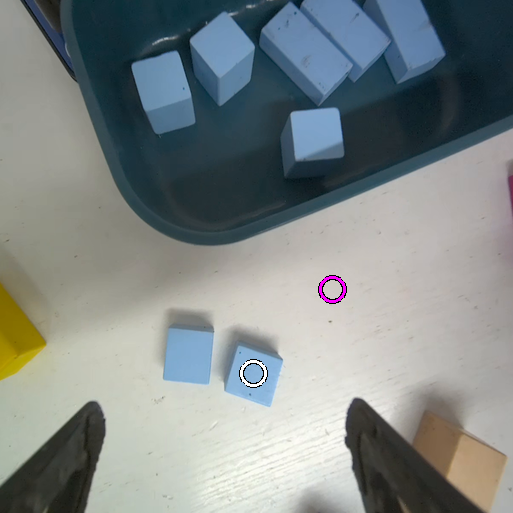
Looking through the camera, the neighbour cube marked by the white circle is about 7 in away.
